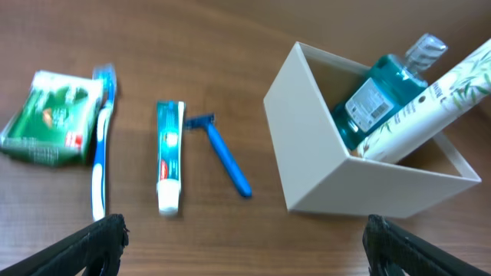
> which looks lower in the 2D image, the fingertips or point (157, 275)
Point (157, 275)
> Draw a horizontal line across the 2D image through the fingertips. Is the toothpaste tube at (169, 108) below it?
Nope
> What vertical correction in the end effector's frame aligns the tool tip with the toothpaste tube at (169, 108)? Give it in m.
Down 0.024 metres
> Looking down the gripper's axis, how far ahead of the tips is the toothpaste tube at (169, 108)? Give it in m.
0.205 metres
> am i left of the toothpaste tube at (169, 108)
Nope
